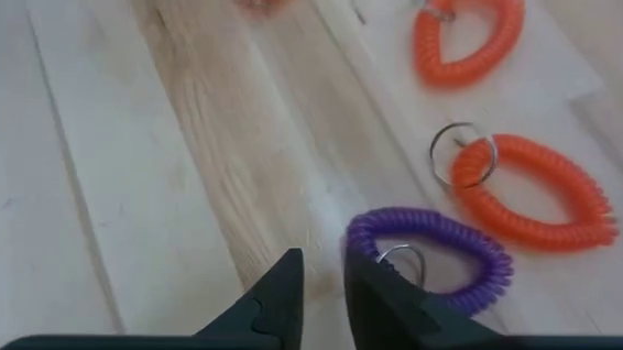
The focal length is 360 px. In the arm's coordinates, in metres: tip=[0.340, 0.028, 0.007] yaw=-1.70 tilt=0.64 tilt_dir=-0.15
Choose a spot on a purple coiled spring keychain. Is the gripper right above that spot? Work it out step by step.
Purple coiled spring keychain: at (387, 221)
Going straight down, the gripper lands at: (318, 268)
Error right in the picture ≈ 0.025 m
Error up in the picture ≈ 0.016 m
Picture right, in the arm's axes = (cos(yaw), sin(yaw)) = (cos(-1.70), sin(-1.70)) = (-0.129, -0.992)
Picture up, in the arm's axes = (-sin(yaw), cos(yaw)) = (0.992, -0.129)
Move = error right × picture right + error up × picture up = 0.025 × (-0.129, -0.992) + 0.016 × (0.992, -0.129) = (0.013, -0.027) m
Goal = tip + move = (0.340, 0.028) + (0.013, -0.027) = (0.353, 0.001) m
Length of the move = √(0.013² + (-0.027)²) = 0.030 m
Lined up (within 0.02 m)? 0.030 ≥ 0.02, so no
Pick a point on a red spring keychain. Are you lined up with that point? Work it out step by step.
Red spring keychain: at (590, 231)
Going straight down, the gripper lands at: (318, 268)
Error right in the picture ≈ 0.099 m
Error up in the picture ≈ 0.012 m
Picture right, in the arm's axes = (cos(yaw), sin(yaw)) = (cos(-1.70), sin(-1.70)) = (-0.129, -0.992)
Picture up, in the arm's axes = (-sin(yaw), cos(yaw)) = (0.992, -0.129)
Move = error right × picture right + error up × picture up = 0.099 × (-0.129, -0.992) + 0.012 × (0.992, -0.129) = (-0.001, -0.100) m
Goal = tip + move = (0.340, 0.028) + (-0.001, -0.100) = (0.339, -0.072) m
Length of the move = √((-0.001)² + (-0.100)²) = 0.100 m
Lined up (within 0.02 m)? 0.100 ≥ 0.02, so no
